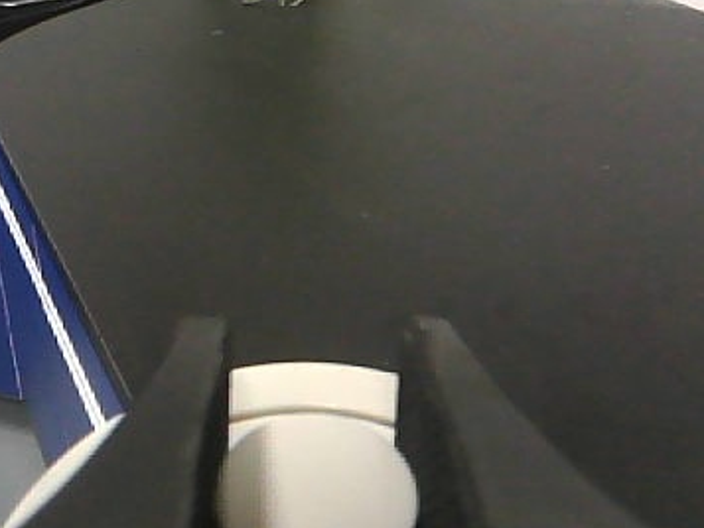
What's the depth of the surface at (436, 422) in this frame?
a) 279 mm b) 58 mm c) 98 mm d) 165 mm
c
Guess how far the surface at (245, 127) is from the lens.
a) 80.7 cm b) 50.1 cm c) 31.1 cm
a
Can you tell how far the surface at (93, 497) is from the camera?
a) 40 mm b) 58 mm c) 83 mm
c
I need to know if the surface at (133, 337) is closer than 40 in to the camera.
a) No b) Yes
b
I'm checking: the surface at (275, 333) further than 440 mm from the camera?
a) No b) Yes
b
